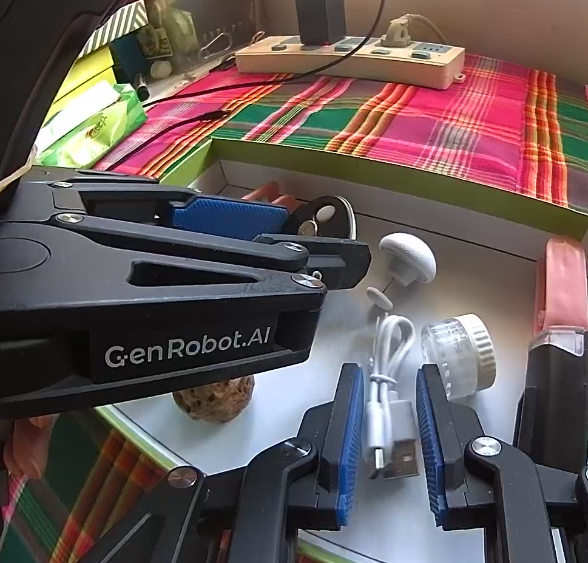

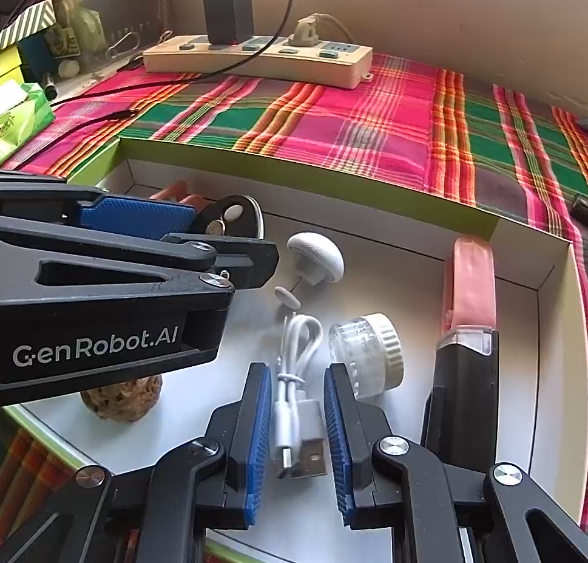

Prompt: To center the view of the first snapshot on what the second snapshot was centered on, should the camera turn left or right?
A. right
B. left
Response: A. right

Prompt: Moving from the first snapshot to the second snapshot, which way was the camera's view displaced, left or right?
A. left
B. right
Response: B. right

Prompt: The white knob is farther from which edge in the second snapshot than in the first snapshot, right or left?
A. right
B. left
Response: A. right

